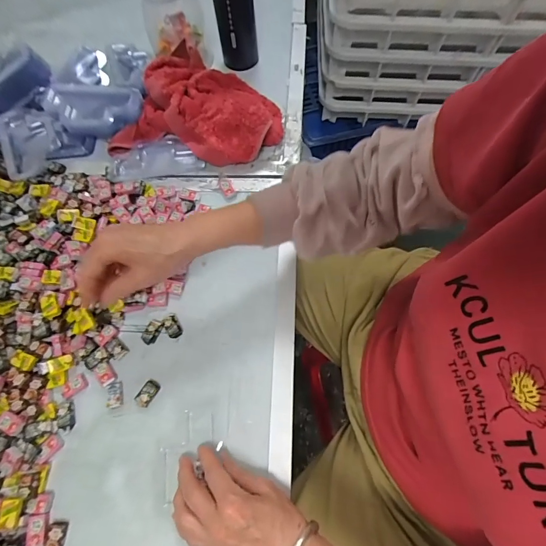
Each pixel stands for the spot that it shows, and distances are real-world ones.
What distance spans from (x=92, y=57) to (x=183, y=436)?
630 millimetres

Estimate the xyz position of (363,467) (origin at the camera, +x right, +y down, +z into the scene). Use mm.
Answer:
(114, 245, 432)

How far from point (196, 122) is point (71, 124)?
7.33 inches

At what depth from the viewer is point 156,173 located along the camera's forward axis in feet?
1.75

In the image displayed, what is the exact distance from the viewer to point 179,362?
1.335ft

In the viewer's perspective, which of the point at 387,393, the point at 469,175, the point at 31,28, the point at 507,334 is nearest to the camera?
the point at 507,334

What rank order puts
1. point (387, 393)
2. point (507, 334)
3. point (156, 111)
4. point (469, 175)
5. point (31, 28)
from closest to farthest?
point (507, 334)
point (469, 175)
point (387, 393)
point (156, 111)
point (31, 28)

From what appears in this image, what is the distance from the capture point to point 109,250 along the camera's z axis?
0.32m

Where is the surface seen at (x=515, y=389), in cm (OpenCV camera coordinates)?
(14.7, 7.1, 20.7)

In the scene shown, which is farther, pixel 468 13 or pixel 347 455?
pixel 468 13

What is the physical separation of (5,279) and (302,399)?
76.8 centimetres

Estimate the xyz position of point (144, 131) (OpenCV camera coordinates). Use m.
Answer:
(-0.201, -0.222, 0.535)

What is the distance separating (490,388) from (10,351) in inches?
18.97

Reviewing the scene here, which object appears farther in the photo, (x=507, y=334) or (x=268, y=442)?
(x=268, y=442)

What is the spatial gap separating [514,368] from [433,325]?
63 mm

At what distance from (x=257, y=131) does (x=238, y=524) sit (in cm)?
46.2

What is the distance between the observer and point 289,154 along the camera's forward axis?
52.3 cm

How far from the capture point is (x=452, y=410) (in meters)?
0.25

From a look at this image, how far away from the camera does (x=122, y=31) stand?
76.4cm

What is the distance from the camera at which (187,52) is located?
0.54 meters

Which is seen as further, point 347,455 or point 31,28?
point 31,28

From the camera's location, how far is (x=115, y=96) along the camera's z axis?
0.53 m

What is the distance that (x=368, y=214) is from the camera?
352 mm
